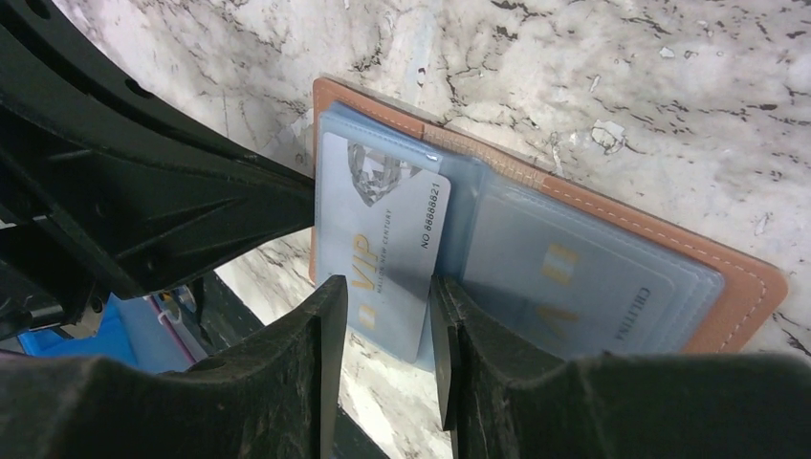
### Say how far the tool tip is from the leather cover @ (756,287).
~4.0 inches

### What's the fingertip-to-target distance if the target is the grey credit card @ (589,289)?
~2.6 inches

